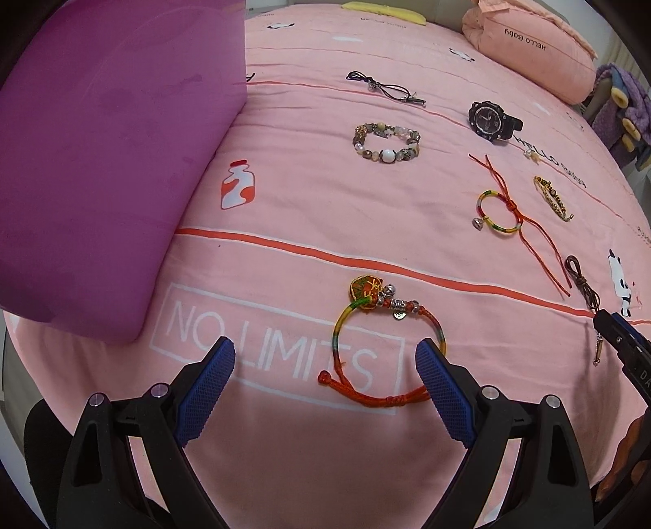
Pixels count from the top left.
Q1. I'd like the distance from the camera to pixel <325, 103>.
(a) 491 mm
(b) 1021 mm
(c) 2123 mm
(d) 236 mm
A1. d

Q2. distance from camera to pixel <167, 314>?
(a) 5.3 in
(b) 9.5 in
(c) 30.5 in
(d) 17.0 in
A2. a

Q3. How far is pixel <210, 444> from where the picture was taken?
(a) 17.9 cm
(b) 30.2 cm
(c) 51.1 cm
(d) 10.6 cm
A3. d

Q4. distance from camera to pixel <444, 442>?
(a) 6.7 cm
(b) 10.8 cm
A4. b

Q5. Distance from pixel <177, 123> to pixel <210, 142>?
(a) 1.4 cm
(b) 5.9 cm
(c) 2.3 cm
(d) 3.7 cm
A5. b

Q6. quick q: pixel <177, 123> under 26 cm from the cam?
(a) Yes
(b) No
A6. a

